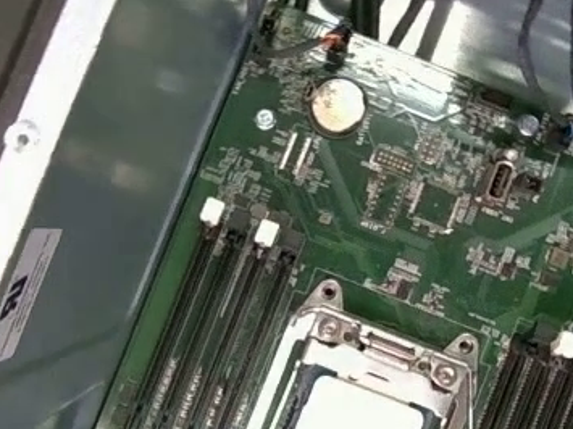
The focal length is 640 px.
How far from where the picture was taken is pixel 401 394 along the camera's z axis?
23.0cm

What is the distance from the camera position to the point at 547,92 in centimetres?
25.6

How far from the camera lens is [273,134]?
245mm

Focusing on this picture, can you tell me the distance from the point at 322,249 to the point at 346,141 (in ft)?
0.14

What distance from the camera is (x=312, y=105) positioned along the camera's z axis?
24.2 cm

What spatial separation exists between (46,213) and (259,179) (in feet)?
0.40

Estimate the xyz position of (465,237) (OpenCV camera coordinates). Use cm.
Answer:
(6.8, 0.9, 24.1)

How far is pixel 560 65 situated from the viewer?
0.845 feet

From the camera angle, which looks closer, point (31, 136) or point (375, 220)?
point (31, 136)

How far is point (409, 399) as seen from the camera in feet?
0.76

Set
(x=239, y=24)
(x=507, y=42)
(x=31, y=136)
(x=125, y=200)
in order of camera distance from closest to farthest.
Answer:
(x=31, y=136) < (x=125, y=200) < (x=239, y=24) < (x=507, y=42)

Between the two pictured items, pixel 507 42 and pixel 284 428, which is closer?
pixel 284 428

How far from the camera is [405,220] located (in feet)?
0.79

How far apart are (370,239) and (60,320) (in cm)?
12.0

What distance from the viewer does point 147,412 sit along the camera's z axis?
23.7cm

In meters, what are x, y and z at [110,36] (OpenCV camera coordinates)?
(-0.026, -0.027, 0.098)

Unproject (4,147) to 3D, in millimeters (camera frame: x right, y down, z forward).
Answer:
(-40, -10, 94)

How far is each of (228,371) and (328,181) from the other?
0.264 feet

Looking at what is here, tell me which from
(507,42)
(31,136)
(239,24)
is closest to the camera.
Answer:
(31,136)

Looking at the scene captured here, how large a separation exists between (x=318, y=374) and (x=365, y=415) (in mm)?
22

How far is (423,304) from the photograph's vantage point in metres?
0.24

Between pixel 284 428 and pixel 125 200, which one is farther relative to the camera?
pixel 284 428

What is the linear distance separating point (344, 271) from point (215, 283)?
4.8 centimetres
